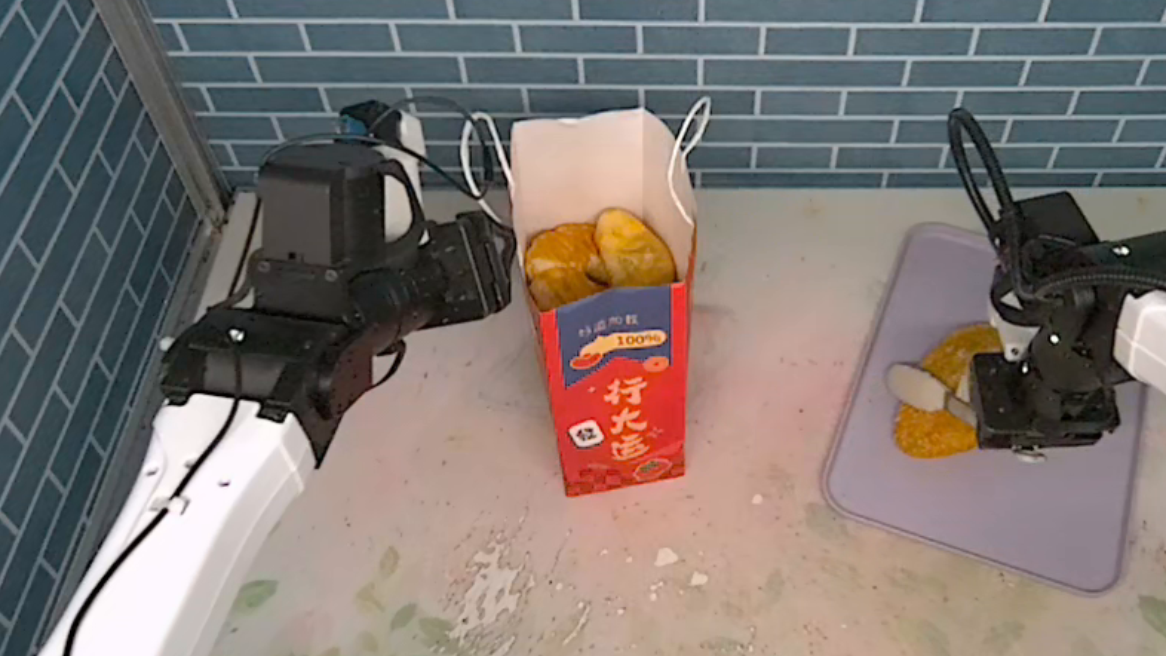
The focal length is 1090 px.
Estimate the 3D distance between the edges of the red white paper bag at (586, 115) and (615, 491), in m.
0.33
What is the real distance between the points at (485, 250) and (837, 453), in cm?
44.9
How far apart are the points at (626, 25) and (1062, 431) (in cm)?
58.9
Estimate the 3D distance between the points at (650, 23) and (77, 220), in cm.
57.5
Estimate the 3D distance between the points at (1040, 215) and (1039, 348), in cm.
9.2
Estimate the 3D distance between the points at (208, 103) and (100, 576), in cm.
85.7
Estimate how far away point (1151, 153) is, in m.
1.26
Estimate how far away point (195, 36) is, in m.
1.14
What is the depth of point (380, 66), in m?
1.15
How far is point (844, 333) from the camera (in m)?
1.11
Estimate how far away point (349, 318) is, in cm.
58.8
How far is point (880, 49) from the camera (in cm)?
114.0
